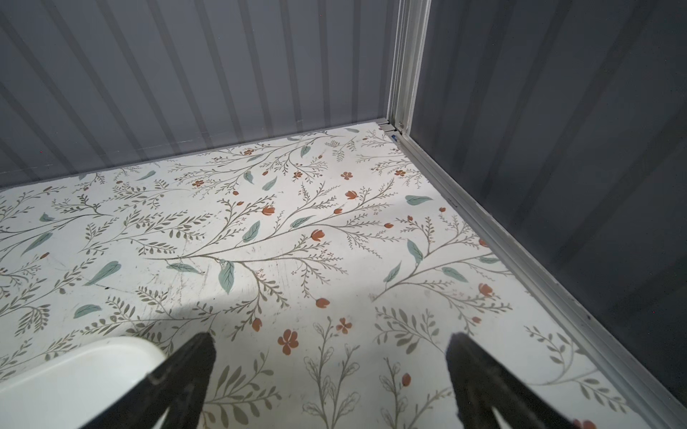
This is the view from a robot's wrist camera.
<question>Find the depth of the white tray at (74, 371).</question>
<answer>~0.134 metres</answer>
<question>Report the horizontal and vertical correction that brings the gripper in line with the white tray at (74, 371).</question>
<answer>0.142 metres left / 0.049 metres down</answer>
